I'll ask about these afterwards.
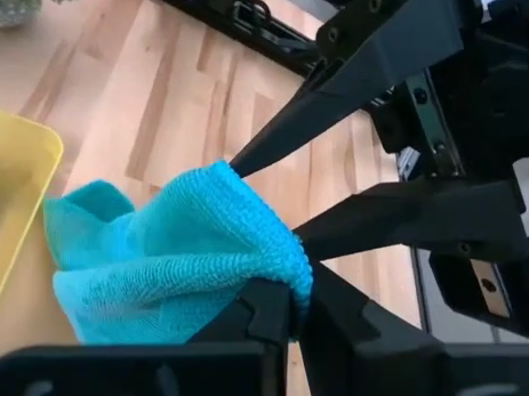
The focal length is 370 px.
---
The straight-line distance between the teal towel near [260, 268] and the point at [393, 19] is eight centimetres.
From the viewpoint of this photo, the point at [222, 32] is fifty-three centimetres away.
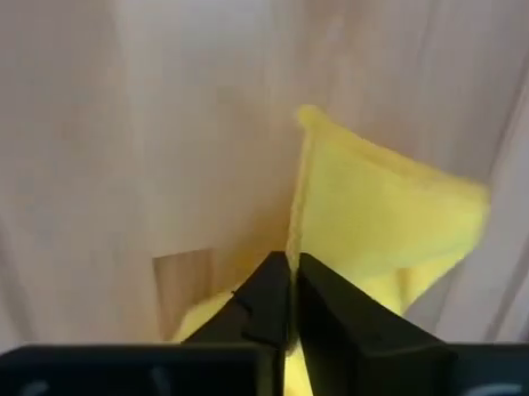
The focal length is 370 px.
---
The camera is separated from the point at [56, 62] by ten centimetres.
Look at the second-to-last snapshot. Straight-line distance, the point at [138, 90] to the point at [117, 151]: nine centimetres.
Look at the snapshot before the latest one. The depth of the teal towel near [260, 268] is nine centimetres.
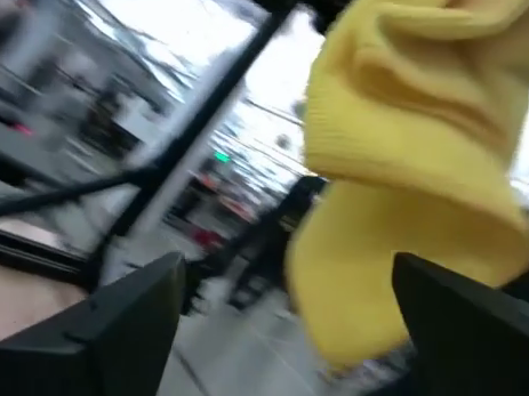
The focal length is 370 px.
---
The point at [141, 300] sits seven centimetres from the camera.
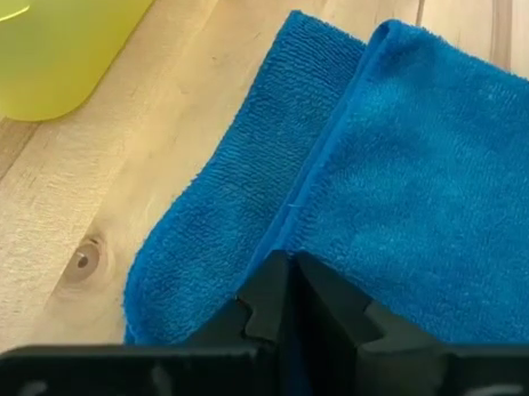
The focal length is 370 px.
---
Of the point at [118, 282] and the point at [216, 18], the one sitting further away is the point at [216, 18].
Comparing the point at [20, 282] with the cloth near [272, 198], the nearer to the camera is the point at [20, 282].
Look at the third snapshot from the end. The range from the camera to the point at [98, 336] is fourteen centimetres.
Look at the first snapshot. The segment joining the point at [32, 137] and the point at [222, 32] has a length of thirty-four centimetres.
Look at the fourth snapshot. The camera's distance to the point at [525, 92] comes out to thirteen centimetres.
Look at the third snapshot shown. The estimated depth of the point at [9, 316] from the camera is forty-two centimetres.
